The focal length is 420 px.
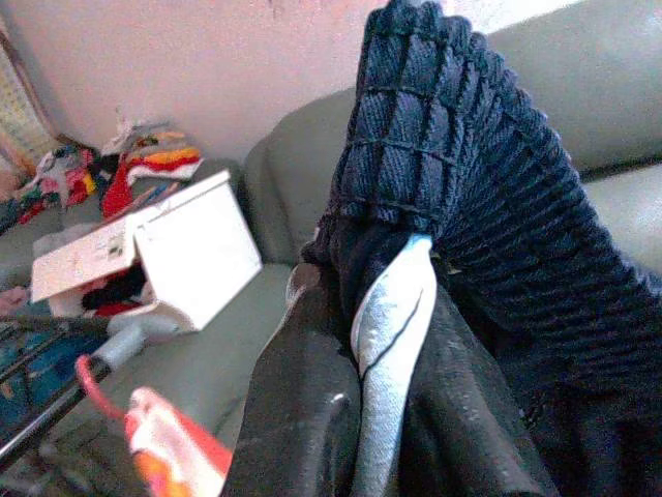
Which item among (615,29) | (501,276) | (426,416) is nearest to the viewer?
(426,416)

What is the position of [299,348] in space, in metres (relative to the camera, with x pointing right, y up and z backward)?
(-0.005, -0.015, -0.063)

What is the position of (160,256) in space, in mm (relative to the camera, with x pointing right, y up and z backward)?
(-355, -17, -865)

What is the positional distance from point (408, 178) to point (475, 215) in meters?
0.047

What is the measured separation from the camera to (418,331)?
2.46 inches

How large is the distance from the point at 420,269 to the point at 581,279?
7.6cm

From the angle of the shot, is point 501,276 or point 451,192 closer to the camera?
point 451,192

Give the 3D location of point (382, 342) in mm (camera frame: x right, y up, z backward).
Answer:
(7, -14, -61)

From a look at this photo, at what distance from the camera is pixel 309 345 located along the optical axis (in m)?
0.062

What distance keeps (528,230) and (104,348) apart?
0.393 metres

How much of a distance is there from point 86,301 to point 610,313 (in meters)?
1.081

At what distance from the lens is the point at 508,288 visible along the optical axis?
12.4cm

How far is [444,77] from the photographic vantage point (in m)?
0.074

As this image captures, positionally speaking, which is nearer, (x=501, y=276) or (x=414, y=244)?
(x=414, y=244)

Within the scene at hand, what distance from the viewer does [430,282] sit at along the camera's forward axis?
66 mm

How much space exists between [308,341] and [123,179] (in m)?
1.406

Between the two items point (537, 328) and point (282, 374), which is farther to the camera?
point (537, 328)

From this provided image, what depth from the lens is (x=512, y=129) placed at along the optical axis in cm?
9.1

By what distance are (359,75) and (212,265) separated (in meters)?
0.958

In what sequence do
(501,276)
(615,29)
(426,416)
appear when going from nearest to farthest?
1. (426,416)
2. (501,276)
3. (615,29)

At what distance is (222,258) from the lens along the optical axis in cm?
102.1

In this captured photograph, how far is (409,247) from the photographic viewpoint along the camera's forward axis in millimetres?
67

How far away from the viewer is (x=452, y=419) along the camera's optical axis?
0.054 meters
